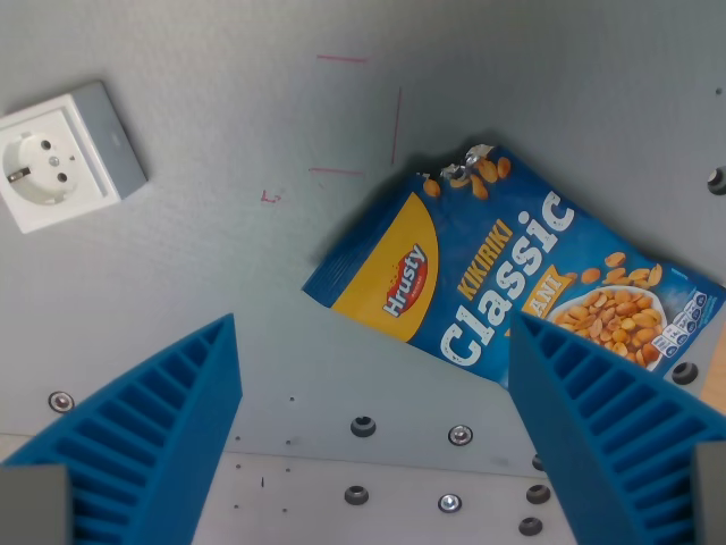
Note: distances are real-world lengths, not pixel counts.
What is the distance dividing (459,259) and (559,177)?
0.082 metres

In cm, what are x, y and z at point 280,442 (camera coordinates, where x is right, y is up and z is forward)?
(-6.2, -11.5, 51.5)

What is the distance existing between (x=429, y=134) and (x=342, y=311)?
0.399 ft

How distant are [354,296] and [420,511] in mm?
216

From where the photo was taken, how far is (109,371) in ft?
1.587

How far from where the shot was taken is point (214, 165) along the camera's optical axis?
423mm

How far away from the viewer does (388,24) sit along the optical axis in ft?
1.285

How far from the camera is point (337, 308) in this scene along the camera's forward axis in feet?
1.421

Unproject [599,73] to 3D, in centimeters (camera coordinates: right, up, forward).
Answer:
(13.8, 12.6, 40.7)

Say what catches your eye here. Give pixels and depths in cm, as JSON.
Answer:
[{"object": "grey table", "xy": [227, 249], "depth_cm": 44.8}]

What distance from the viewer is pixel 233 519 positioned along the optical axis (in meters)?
0.545

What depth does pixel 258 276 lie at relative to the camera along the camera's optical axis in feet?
1.498

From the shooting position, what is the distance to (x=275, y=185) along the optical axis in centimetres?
43.0

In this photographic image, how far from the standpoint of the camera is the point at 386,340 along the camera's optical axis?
0.479m

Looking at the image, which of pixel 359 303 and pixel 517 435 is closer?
pixel 359 303

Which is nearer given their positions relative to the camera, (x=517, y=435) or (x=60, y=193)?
(x=60, y=193)

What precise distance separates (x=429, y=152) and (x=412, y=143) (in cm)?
1.2
